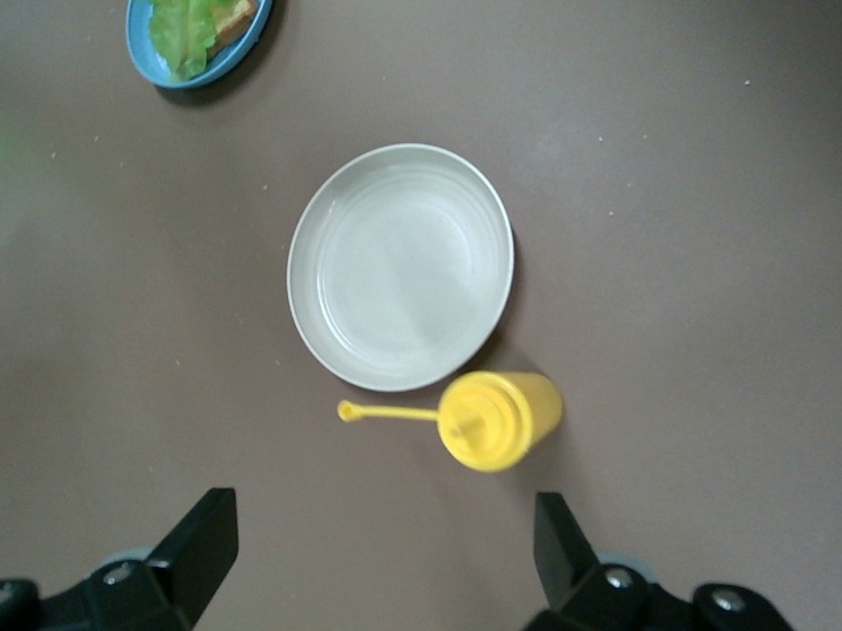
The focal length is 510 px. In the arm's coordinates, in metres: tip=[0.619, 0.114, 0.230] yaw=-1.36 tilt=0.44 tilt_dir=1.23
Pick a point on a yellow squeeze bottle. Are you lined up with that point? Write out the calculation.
Yellow squeeze bottle: at (492, 417)
Going straight down, the gripper lands at: (462, 462)
Gap right in the image ≈ 0.016 m
Gap up in the image ≈ 0.021 m
Image right, in the arm's axes = (cos(yaw), sin(yaw)) = (cos(-1.36), sin(-1.36)) = (0.209, -0.978)
Image up, in the arm's axes = (-sin(yaw), cos(yaw)) = (0.978, 0.209)
Move = gap right × image right + gap up × image up = 0.016 × (0.209, -0.978) + 0.021 × (0.978, 0.209) = (0.024, -0.011) m
Target = tip + move = (0.619, 0.114) + (0.024, -0.011) = (0.643, 0.103) m
Distance to move = √(0.024² + (-0.011)²) = 0.026 m
Lined up (within 0.02 m)? 0.026 ≥ 0.02, so no
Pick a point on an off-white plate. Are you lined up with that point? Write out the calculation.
Off-white plate: at (401, 266)
Going straight down, the gripper lands at: (462, 462)
Gap right in the image ≈ -0.094 m
Gap up in the image ≈ 0.129 m
Image right, in the arm's axes = (cos(yaw), sin(yaw)) = (cos(-1.36), sin(-1.36)) = (0.209, -0.978)
Image up, in the arm's axes = (-sin(yaw), cos(yaw)) = (0.978, 0.209)
Move = gap right × image right + gap up × image up = -0.094 × (0.209, -0.978) + 0.129 × (0.978, 0.209) = (0.107, 0.119) m
Target = tip + move = (0.619, 0.114) + (0.107, 0.119) = (0.726, 0.233) m
Distance to move = √(0.107² + 0.119²) = 0.160 m
Lined up (within 0.02 m)? 0.160 ≥ 0.02, so no
